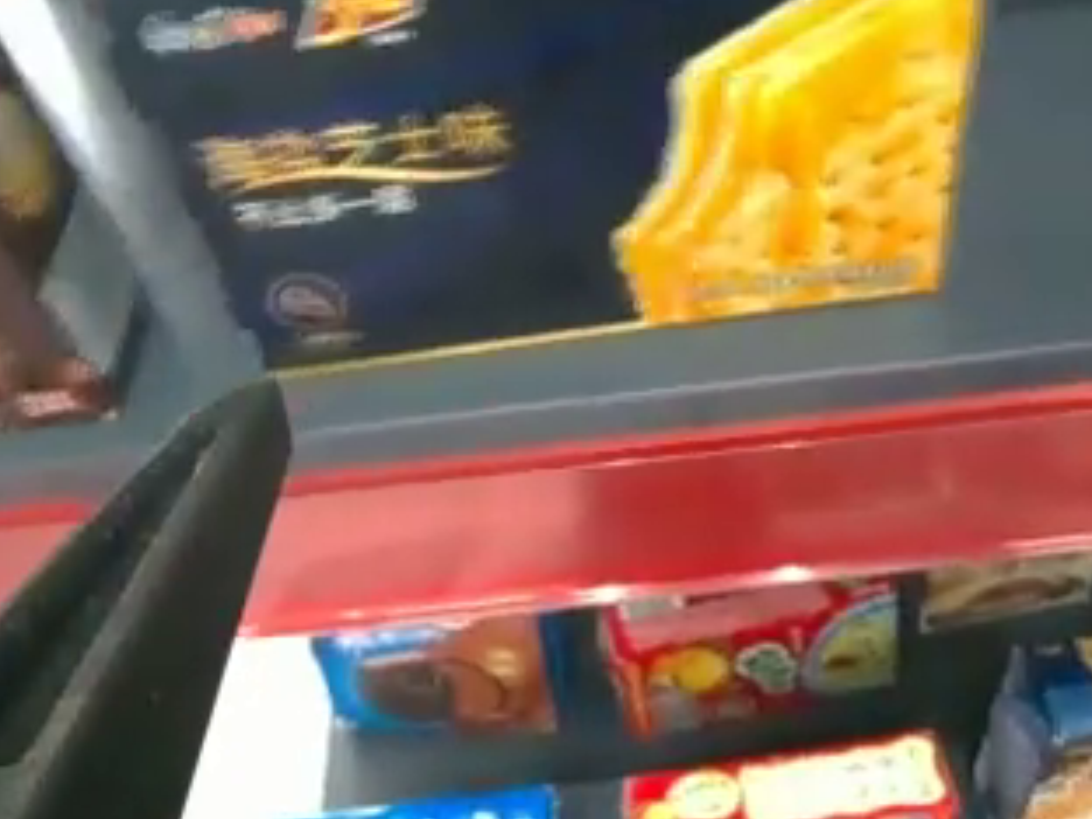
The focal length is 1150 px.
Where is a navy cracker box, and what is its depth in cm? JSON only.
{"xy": [547, 85], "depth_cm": 20.5}
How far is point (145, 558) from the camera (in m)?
0.095
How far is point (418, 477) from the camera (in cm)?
24.3
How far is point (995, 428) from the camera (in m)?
0.240
